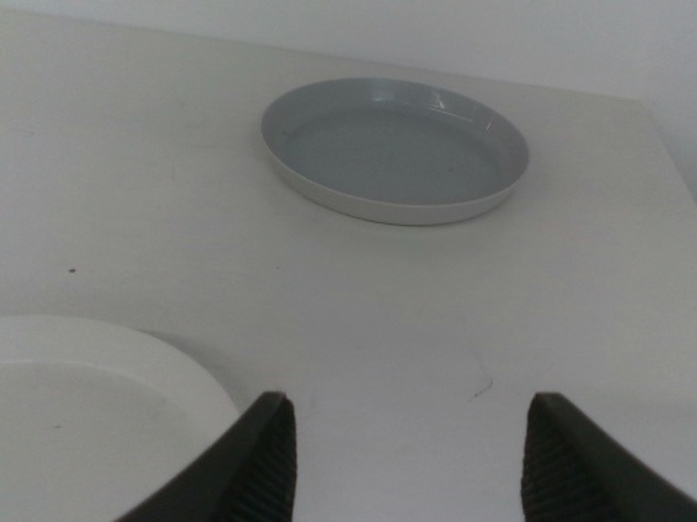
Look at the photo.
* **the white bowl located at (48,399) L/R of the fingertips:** left
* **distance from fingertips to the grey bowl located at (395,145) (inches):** 15.2
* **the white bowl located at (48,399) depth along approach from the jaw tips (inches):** 5.3
